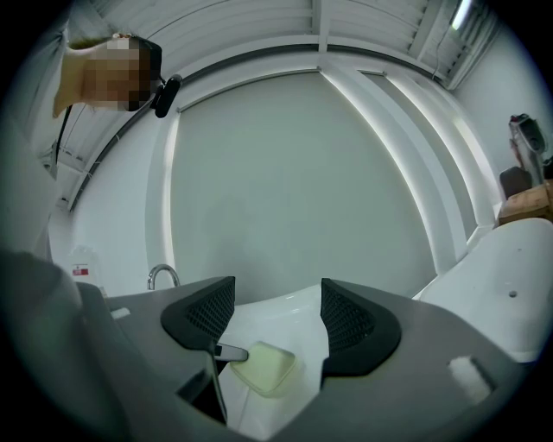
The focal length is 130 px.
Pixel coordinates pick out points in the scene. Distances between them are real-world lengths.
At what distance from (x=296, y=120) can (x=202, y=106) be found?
0.922 meters

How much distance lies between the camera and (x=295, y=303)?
395 millimetres

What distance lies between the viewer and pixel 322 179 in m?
0.640

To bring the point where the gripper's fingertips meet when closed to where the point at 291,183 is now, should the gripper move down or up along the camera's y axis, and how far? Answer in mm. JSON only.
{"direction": "up", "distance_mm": 226}

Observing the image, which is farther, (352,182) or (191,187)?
(191,187)

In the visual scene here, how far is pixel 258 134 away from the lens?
29.06 inches

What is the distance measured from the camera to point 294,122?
736 millimetres

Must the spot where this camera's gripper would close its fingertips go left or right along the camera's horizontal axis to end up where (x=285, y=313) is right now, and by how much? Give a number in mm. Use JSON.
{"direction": "right", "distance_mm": 33}

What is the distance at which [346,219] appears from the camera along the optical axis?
58.8 centimetres

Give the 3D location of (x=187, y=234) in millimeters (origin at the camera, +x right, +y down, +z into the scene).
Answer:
(-515, 97, 651)

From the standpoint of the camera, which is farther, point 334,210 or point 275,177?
point 275,177

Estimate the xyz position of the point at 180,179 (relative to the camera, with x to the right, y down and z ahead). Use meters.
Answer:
(-0.652, -0.256, 0.735)

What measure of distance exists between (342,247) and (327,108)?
0.945 m

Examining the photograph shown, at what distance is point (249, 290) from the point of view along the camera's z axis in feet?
1.854

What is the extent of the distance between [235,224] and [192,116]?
1.136m

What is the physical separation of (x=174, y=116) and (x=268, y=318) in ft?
5.569

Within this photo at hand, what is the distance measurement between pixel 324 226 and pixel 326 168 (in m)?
0.311

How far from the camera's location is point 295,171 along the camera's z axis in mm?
662

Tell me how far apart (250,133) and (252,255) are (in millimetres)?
742

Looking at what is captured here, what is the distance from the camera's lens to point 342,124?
70.3cm

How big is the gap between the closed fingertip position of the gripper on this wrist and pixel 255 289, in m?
0.549

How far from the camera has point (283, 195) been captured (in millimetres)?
641

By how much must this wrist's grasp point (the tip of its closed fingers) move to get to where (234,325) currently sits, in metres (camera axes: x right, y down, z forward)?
(-0.139, 0.313, 0.246)

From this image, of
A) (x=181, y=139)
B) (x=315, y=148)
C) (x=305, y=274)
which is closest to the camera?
(x=305, y=274)

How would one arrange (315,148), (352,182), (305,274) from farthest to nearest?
(315,148)
(352,182)
(305,274)

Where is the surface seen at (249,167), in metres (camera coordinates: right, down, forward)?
(-0.160, -0.282, 0.694)

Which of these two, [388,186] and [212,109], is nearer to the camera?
[388,186]
